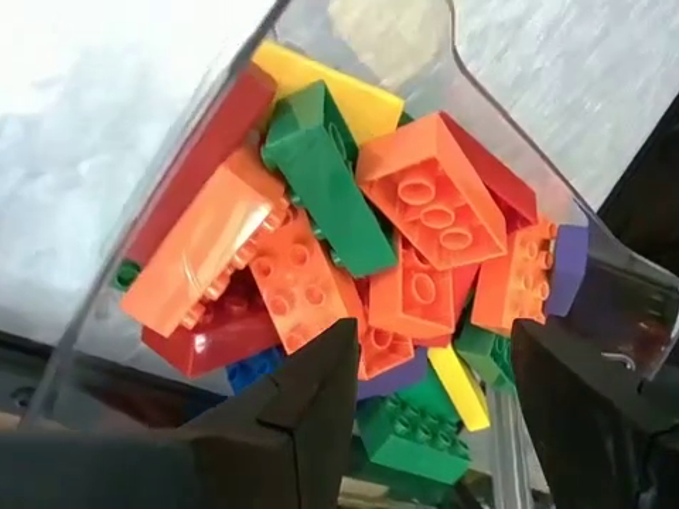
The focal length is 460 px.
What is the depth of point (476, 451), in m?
0.318
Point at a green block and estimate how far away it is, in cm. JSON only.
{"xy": [310, 149], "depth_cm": 14.3}
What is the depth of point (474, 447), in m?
0.317
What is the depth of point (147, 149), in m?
0.195
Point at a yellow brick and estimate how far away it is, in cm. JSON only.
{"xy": [369, 106], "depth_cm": 17.3}
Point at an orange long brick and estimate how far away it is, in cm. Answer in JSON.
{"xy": [238, 207], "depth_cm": 13.7}
